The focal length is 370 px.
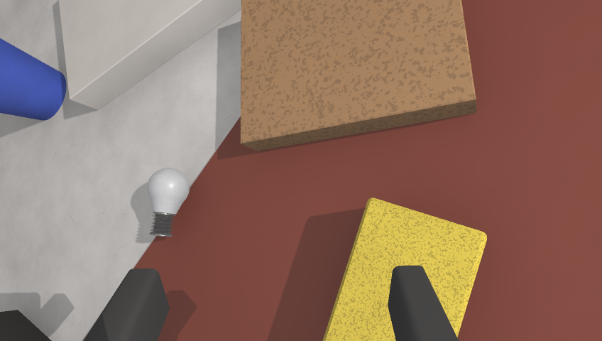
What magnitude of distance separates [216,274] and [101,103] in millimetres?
216

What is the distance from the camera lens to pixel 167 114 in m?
0.326

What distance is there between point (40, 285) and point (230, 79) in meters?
0.273

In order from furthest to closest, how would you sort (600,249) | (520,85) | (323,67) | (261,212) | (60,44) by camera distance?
(60,44) > (261,212) > (323,67) > (520,85) > (600,249)

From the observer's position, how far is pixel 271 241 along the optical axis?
0.254 m

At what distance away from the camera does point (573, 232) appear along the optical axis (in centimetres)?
18.2

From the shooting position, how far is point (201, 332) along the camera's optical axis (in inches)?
10.41

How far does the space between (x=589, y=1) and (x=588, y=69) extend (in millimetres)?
39

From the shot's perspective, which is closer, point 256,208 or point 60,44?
point 256,208

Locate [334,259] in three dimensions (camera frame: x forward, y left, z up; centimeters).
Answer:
(23.2, -2.1, -5.6)

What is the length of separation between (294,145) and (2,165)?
38.2cm

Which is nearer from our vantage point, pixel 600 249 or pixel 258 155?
pixel 600 249

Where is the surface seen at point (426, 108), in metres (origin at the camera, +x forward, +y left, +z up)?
(0.203, -0.068, 0.034)

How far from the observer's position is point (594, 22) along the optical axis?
19.5 cm

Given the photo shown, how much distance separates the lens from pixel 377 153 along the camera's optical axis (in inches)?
9.17

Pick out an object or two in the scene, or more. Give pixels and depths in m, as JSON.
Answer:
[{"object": "box", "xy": [349, 67], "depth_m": 0.227}, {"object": "sponge", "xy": [402, 245], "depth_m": 0.183}, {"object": "bulb", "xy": [166, 197], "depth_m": 0.271}]

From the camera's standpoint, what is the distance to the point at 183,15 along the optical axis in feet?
0.980

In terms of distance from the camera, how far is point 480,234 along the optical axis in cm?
17.0
